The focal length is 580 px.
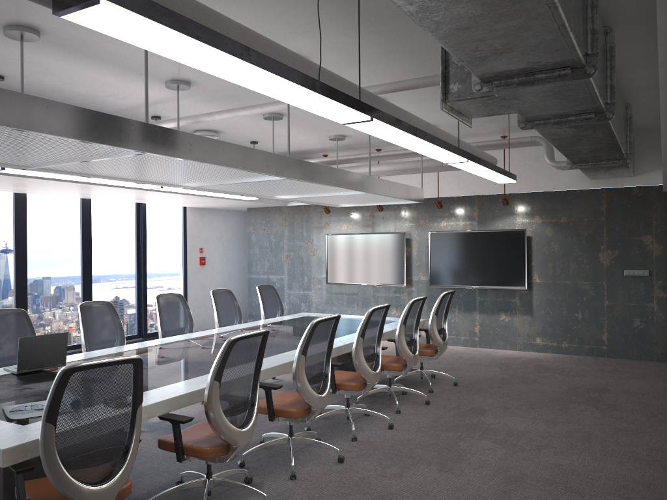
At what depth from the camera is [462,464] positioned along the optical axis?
14.5 feet

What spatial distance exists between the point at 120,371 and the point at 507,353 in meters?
7.39

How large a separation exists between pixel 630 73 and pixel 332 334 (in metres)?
3.91

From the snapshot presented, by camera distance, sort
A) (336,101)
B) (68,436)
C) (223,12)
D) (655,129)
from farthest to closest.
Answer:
1. (655,129)
2. (223,12)
3. (336,101)
4. (68,436)

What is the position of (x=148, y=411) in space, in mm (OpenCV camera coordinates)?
(-1092, 953, 3416)

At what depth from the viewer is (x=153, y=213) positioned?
36.0 feet

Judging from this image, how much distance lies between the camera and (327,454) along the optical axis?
15.4 feet

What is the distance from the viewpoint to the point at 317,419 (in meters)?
5.27

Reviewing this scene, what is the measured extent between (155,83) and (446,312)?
4.21 meters

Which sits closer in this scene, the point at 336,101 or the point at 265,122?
the point at 336,101

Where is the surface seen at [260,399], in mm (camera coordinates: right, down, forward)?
(-815, 1662, 6423)

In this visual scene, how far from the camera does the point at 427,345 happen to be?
7158 mm

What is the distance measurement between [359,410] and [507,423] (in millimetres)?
1409

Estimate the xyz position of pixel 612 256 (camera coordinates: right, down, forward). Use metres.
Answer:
(4.15, 0.10, 8.58)

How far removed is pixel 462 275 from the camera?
31.5 ft

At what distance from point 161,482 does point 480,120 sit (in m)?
5.83

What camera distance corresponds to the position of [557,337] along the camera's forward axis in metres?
8.97

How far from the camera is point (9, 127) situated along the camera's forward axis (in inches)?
116

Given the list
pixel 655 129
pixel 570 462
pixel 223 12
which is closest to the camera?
pixel 223 12

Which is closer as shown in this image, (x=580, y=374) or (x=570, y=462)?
(x=570, y=462)

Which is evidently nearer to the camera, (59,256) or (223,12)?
(223,12)

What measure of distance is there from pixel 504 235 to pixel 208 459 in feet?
22.2

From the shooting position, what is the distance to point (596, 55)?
3.23 meters
